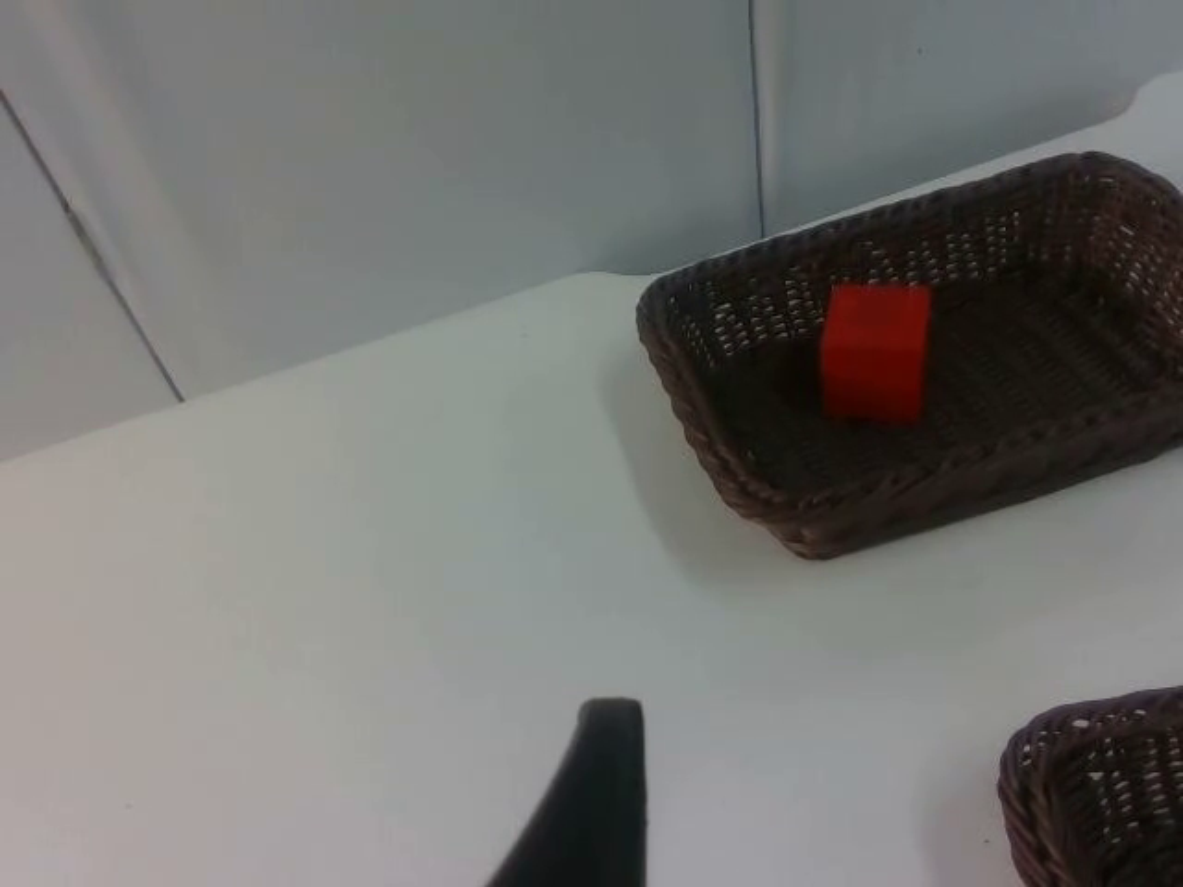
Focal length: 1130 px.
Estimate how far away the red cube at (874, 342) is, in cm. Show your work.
True span ≈ 6.7 cm
Endpoints: (866, 418), (880, 286)
Span in the image = √((880 − 866)² + (418 − 286)²) = 133 px
Depth = focal length × true span / span in the image = 1130 × 6.7 / 133 = 56.9 cm
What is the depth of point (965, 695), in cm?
49.7
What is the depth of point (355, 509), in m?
0.629
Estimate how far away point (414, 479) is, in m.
0.638
